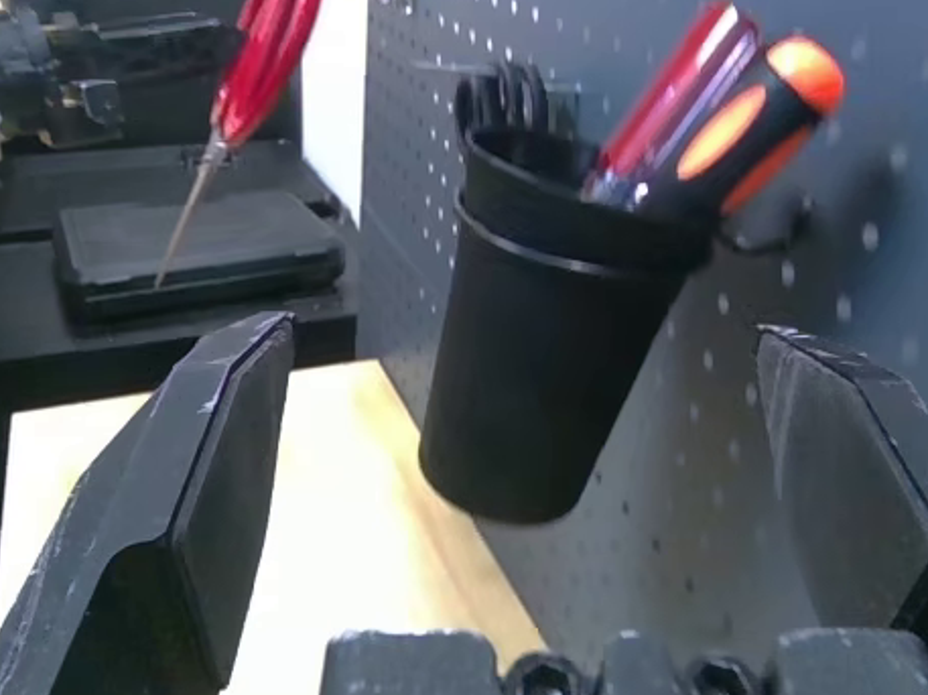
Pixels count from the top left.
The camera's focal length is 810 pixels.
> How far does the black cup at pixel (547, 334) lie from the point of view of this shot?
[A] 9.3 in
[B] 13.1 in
A
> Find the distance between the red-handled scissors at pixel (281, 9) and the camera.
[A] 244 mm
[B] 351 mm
B
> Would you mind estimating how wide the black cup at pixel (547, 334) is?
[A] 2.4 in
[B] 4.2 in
A
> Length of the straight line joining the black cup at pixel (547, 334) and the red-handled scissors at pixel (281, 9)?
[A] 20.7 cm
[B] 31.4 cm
A
